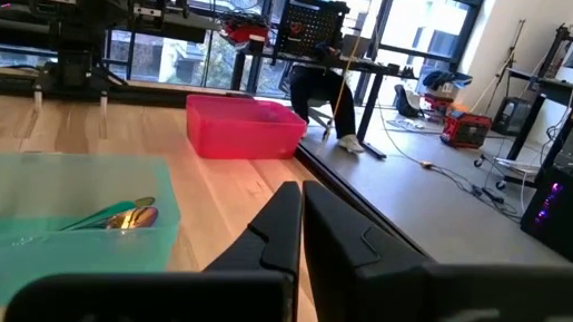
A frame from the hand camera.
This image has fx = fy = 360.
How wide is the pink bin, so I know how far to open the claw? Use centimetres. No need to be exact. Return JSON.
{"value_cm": 19}

